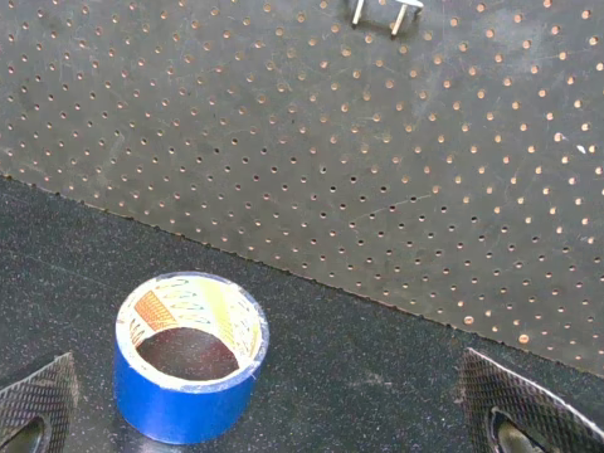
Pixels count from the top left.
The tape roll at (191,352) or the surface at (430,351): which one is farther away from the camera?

The surface at (430,351)

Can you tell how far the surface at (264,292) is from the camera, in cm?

35.1 cm

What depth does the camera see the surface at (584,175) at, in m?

0.322 m

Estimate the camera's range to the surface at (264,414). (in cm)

25.6 cm

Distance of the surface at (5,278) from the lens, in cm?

27.9 cm

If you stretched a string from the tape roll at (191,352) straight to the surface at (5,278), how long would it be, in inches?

5.8 in

